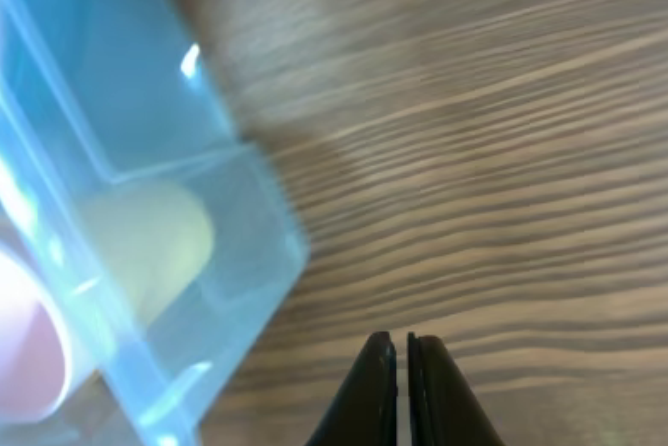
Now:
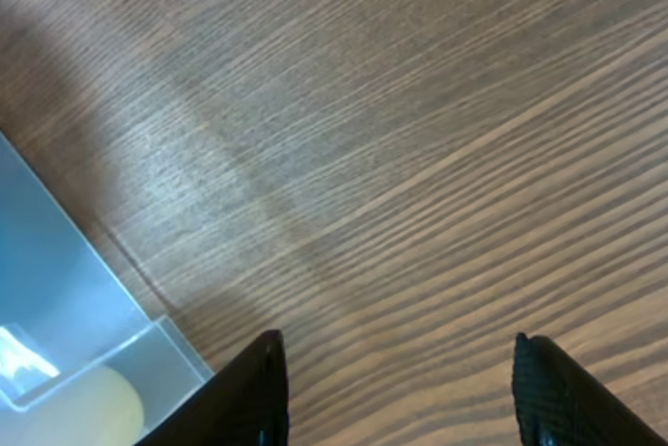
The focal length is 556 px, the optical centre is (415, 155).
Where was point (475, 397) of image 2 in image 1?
[574, 323]
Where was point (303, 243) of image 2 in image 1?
[428, 107]
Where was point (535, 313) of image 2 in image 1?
out of view
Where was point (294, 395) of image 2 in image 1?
[368, 275]
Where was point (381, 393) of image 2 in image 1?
[468, 295]
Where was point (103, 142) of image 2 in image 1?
out of view
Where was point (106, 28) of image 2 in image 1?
out of view
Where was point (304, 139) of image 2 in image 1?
out of view
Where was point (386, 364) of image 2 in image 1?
[483, 265]
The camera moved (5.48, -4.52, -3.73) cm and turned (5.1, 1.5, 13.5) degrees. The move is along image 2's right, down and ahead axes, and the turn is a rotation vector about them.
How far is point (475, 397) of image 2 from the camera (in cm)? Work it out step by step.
Same point in image 1: (574, 323)
Lens distortion: small
With the camera's turn undone = (574, 323) rotated by (-5.1, -1.5, -13.5) degrees = (604, 335)
Shift in x = 604 - 475 = 129 px
Pixels from centre = 604 - 415 = 189 px
Depth = (focal length × move right - pixels from centre × move ahead) / shift = (556 × 5.48 - 189 × (-3.73)) / 129 = (3046.88 - (-704.97)) / 129 = 3751.85 / 129 = 29.1 cm
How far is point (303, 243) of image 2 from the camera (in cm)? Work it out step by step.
Same point in image 1: (428, 107)
Lens distortion: small
With the camera's turn undone = (428, 107) rotated by (-5.1, -1.5, -13.5) degrees = (408, 156)
Shift in x = 408 - 303 = 105 px
Pixels from centre = 408 - 415 = -7 px
Depth = (focal length × move right - pixels from centre × move ahead) / shift = (556 × 5.48 - (-7) × (-3.73)) / 105 = (3046.88 - 26.11) / 105 = 3020.77 / 105 = 28.8 cm
